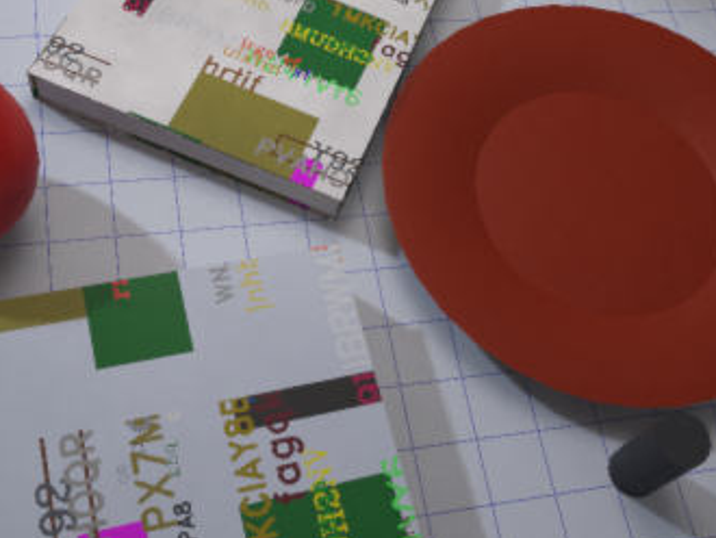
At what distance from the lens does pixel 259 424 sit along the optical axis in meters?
0.365

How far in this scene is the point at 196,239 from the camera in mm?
428

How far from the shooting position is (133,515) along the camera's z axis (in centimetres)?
34.3

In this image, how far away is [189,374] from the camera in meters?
0.370

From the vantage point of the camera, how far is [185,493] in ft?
1.146

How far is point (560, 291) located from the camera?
438mm

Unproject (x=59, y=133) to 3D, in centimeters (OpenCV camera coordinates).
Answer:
(-13.6, -6.2, 44.2)

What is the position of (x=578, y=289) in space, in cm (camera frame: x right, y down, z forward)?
(10.2, 1.0, 44.0)

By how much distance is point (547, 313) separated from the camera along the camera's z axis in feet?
1.402

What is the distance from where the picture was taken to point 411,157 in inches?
17.65

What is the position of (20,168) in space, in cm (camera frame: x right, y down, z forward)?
(-13.0, -3.9, 37.6)

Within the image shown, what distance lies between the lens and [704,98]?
0.494m
